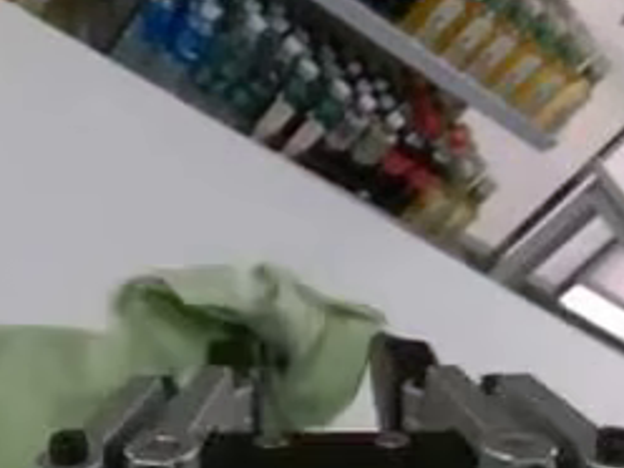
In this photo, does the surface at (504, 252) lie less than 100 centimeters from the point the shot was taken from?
No
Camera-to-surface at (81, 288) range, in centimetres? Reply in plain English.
The depth is 37 centimeters.
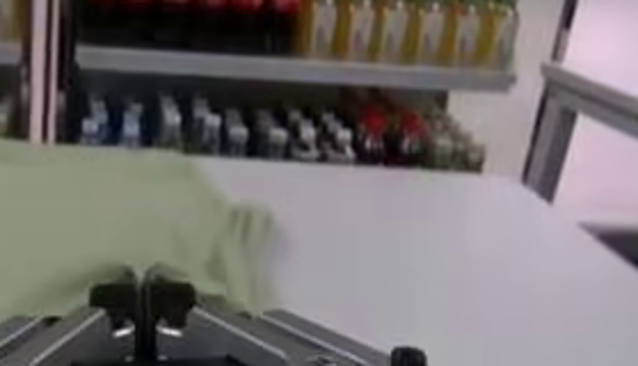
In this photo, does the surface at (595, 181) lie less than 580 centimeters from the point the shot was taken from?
Yes
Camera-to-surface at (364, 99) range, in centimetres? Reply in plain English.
The depth is 174 centimeters.
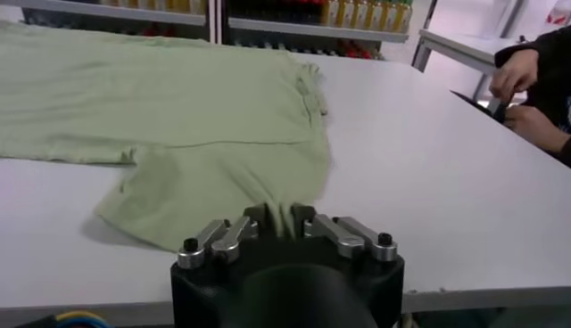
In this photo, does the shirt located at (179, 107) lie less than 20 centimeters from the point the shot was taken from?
No
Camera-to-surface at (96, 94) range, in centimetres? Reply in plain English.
The depth is 38 centimeters.
